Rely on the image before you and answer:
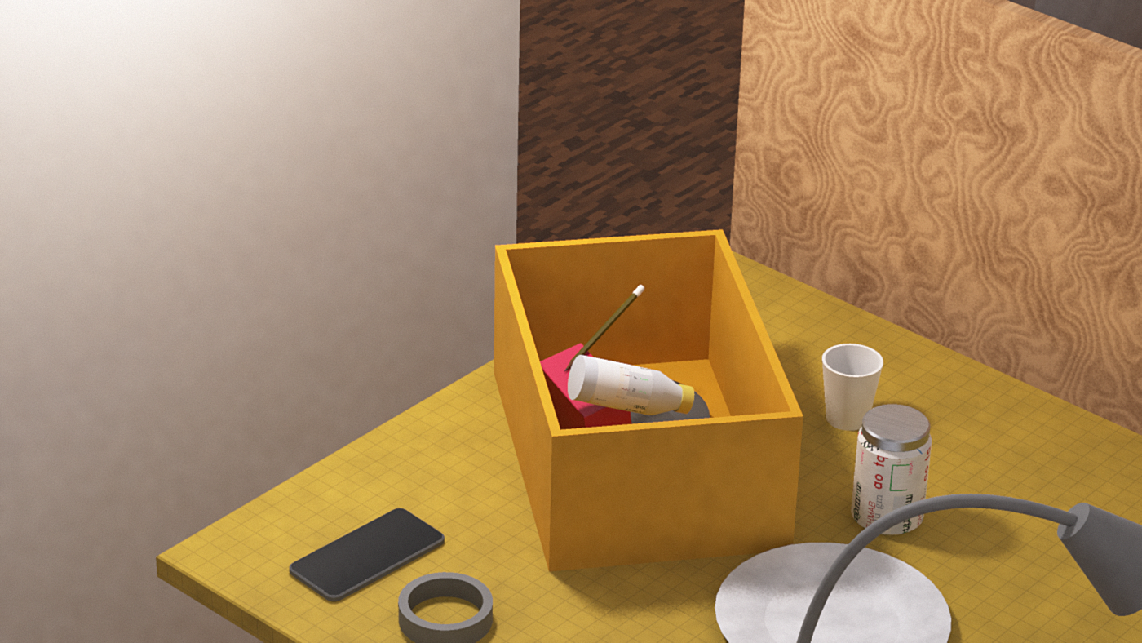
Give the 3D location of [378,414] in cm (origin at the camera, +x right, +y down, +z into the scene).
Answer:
(-25.1, 12.0, 373.7)

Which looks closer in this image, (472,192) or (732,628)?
(732,628)

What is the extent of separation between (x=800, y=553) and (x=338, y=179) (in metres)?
0.834

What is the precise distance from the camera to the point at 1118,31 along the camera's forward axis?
17.083 feet

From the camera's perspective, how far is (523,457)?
310.9cm

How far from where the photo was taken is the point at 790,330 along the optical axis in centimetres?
339.0

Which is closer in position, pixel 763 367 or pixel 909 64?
pixel 763 367

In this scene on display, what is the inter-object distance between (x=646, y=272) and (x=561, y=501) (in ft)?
1.328

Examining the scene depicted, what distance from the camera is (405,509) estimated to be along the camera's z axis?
3056 mm

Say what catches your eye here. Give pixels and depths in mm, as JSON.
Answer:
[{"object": "phone", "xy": [366, 554], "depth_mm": 2987}]

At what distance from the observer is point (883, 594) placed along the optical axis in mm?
2955

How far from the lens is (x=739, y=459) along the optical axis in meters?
2.949

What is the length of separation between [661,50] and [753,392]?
261.2 cm

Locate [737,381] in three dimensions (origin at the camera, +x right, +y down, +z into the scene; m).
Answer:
(0.185, 0.066, 3.180)

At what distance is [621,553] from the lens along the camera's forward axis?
2987 mm

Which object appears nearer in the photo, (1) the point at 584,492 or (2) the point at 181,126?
(1) the point at 584,492

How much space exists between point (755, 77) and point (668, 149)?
1800 mm

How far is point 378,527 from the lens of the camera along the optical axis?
3027mm
